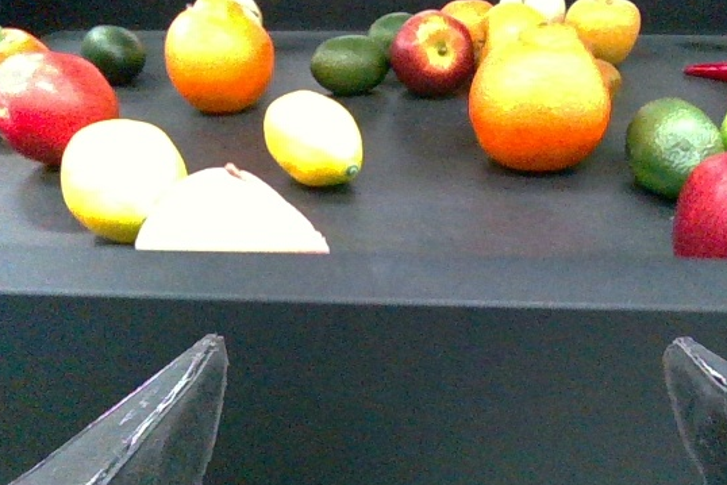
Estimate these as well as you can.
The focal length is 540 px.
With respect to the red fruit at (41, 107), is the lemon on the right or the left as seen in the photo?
Right
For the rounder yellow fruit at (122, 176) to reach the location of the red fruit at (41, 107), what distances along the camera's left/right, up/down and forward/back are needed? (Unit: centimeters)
Left by 9.6 centimeters, up by 5.6 centimeters and forward by 7.8 centimeters
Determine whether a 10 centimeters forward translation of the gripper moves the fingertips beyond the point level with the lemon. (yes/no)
No
